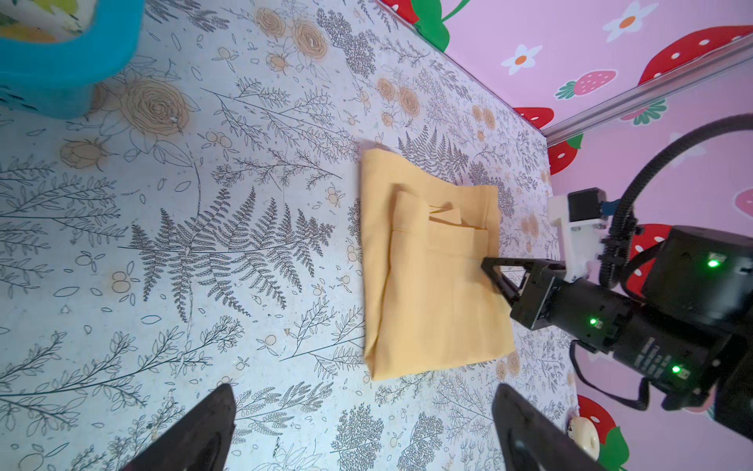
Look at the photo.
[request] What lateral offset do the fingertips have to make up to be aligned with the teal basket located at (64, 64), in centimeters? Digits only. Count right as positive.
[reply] -11
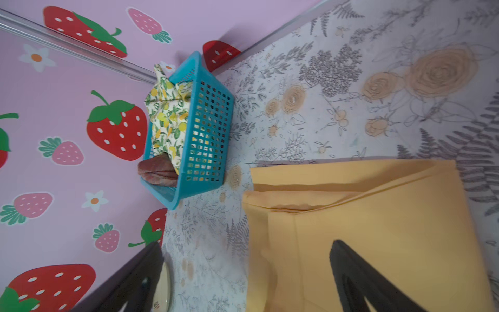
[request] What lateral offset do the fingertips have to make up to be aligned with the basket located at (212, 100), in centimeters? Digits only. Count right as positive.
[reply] -6
